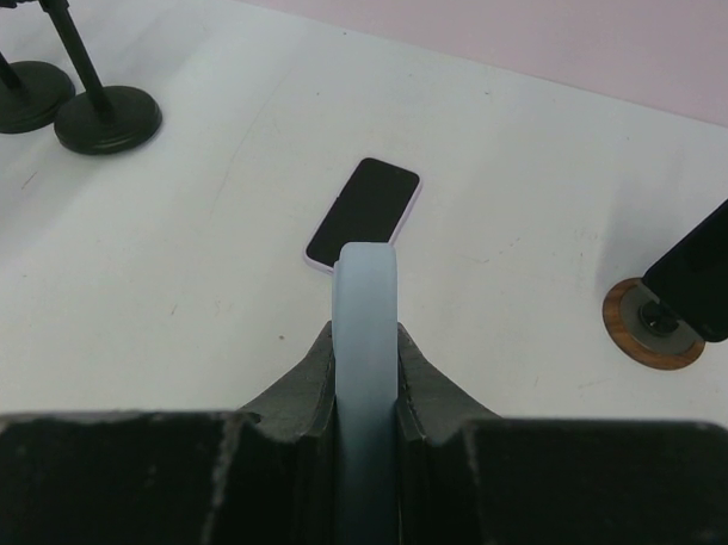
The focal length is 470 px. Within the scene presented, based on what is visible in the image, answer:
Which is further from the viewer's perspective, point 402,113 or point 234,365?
point 402,113

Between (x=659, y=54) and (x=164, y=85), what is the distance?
0.59 metres

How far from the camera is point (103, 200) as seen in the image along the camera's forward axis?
49.0cm

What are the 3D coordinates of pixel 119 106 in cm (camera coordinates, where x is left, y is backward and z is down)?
(28.0, -53.7, -19.0)

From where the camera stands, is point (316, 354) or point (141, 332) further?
point (141, 332)

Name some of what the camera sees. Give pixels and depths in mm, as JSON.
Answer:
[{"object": "wooden-base stand", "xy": [652, 323], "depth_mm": 417}, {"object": "blue-cased phone", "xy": [365, 302], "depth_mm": 96}]

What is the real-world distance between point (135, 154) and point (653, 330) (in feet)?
1.84

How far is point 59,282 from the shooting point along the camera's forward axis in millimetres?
441

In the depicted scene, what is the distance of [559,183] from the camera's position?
51.2cm

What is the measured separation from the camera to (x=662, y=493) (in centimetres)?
3.1

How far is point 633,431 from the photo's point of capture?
33 mm

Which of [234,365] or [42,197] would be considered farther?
[42,197]

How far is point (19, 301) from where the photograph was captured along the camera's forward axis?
43.0cm

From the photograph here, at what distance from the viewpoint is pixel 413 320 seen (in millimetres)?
427

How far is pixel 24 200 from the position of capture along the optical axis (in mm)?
488

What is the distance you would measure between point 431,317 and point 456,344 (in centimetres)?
3.3

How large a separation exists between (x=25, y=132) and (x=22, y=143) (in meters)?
0.02

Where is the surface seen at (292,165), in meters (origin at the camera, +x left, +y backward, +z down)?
(0.078, -0.520, -0.119)
